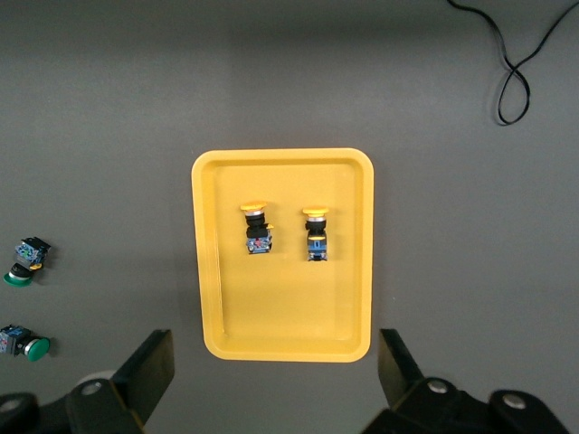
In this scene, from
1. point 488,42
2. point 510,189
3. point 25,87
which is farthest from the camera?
point 25,87

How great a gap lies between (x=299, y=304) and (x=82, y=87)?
483 mm

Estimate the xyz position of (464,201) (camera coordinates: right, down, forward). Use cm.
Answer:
(25.8, -2.6, 52.0)

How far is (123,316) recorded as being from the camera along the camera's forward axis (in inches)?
23.85

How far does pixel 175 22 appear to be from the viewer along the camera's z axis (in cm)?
50.9

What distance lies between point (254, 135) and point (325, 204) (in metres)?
0.150

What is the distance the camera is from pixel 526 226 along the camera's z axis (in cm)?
51.9

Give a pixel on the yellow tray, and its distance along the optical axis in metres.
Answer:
(206, 263), 0.545 metres

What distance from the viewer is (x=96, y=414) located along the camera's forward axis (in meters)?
0.090

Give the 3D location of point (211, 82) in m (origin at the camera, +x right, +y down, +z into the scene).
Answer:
(-0.120, -0.203, 0.520)

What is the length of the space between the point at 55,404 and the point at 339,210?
46.0 centimetres

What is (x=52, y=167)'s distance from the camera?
0.567 metres

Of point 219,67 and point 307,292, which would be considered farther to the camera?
point 307,292

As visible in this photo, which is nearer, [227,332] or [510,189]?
[510,189]

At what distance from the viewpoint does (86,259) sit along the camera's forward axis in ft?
1.942

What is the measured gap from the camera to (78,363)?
0.631 m

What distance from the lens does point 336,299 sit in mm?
565

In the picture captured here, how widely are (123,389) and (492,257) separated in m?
0.554
